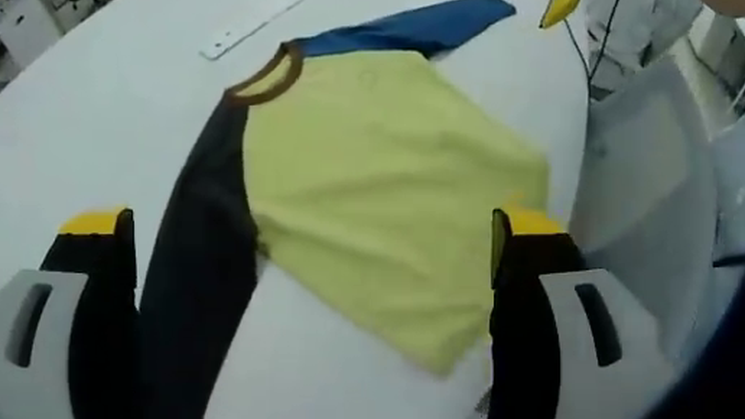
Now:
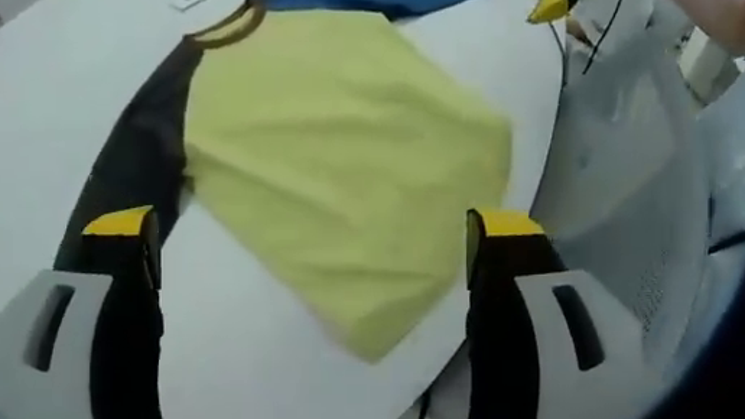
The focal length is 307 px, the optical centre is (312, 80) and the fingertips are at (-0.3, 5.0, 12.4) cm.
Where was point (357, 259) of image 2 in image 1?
[427, 301]
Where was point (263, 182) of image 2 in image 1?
[335, 244]
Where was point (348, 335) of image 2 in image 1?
[423, 362]
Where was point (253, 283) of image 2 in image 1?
[335, 332]
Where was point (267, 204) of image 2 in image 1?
[342, 263]
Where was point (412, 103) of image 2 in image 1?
[460, 151]
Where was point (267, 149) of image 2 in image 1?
[334, 211]
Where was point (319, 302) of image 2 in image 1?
[399, 340]
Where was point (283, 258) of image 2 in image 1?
[362, 309]
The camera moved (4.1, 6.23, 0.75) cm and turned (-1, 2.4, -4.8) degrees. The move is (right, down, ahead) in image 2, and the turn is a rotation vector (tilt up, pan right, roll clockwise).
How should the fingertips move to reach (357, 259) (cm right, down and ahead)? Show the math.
In image 1: (427, 301)
Lens distortion: too large to triangulate
Depth by eye ~ 20.7 cm
Right of the camera ~ 3.5 cm
Down from the camera ~ 13.8 cm
Offset = (right, down, depth) - fingertips = (3.5, 13.8, 20.7) - (-0.3, 5.0, 12.4) = (3.8, 8.8, 8.3) cm
Between the fingers? no
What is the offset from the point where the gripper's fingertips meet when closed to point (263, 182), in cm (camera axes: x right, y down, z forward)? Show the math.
In image 1: (335, 244)
Lens distortion: too large to triangulate
Depth by eye ~ 25.6 cm
Right of the camera ~ -4.3 cm
Down from the camera ~ 8.9 cm
Offset = (right, down, depth) - fingertips = (-4.3, 8.9, 25.6) - (-0.3, 5.0, 12.4) = (-4.0, 3.9, 13.2) cm
Between the fingers? no
